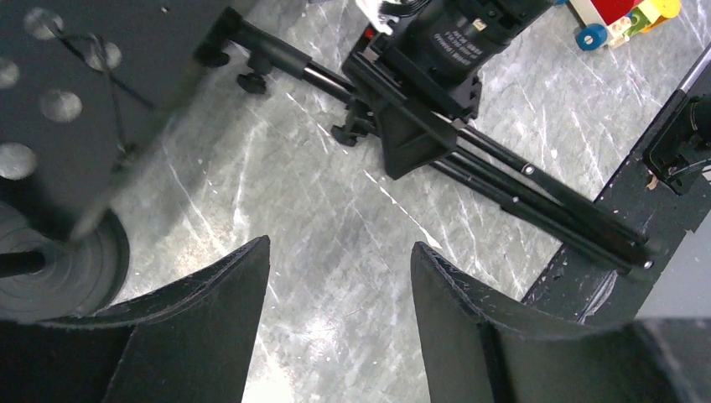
Q: Is the small black knob located at (252, 83) on the gripper's right or left side?
A: left
